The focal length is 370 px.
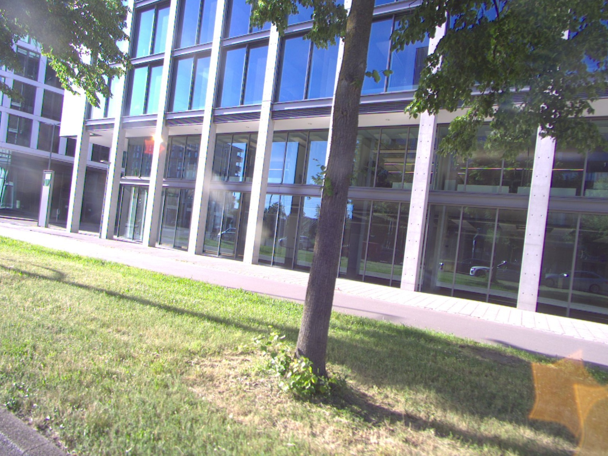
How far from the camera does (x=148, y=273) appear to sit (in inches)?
433

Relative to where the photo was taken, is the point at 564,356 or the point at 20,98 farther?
the point at 20,98

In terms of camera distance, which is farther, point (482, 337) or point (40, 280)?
point (482, 337)

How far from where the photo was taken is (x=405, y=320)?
8594 mm

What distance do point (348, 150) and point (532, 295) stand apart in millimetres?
10945

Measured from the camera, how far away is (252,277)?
13.2 metres

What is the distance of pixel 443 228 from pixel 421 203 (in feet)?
13.4

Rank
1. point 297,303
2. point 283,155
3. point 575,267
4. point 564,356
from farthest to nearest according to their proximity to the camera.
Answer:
point 283,155 > point 575,267 > point 297,303 > point 564,356

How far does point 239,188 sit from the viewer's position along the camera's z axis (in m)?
20.5

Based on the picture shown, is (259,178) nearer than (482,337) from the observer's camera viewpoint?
No

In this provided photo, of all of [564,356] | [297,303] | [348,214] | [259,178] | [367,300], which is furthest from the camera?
[259,178]

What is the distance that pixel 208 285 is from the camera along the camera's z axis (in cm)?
989

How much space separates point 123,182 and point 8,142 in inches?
904

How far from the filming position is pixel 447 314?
9.78 m

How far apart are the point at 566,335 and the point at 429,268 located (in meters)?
7.97

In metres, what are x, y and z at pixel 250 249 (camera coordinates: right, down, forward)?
(-2.49, 0.98, 17.48)

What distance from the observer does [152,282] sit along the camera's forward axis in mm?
8567

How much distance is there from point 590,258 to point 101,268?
50.3 ft

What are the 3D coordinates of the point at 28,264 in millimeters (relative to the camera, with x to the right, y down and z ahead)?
(-6629, 854, 8944)

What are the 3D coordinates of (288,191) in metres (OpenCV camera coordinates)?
(-0.78, -1.76, 18.84)

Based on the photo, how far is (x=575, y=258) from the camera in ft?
42.3

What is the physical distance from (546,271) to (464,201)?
366 centimetres

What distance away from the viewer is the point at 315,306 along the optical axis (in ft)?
29.6
